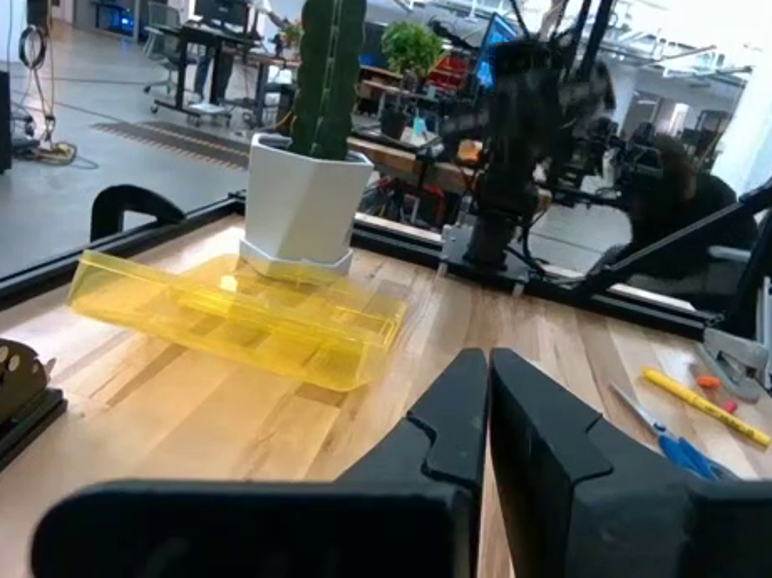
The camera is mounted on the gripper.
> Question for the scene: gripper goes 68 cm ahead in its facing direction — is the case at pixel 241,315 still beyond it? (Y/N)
N
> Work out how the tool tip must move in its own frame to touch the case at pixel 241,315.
17.1 cm left; 11.5 cm down; 29.3 cm forward
